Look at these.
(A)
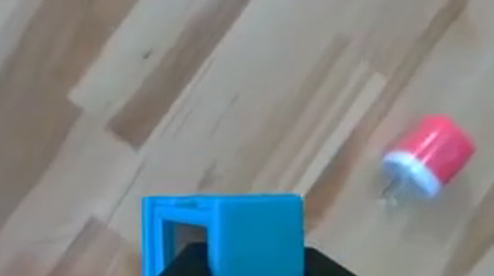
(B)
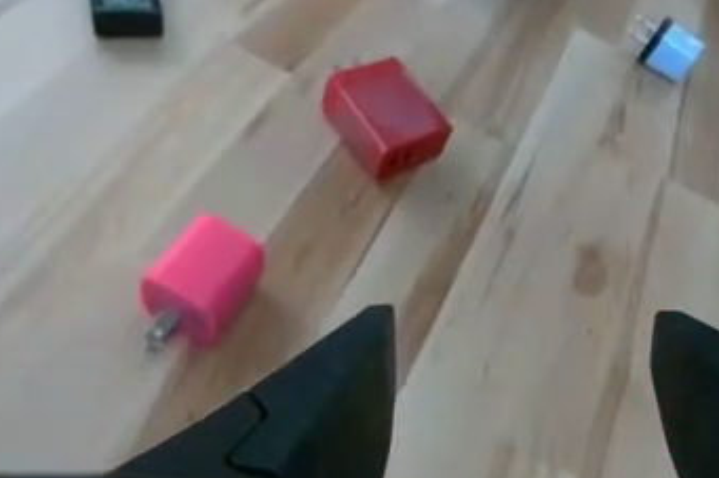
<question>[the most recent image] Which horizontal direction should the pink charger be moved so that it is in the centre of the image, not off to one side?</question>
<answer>right</answer>
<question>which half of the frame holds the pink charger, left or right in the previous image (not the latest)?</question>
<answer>right</answer>
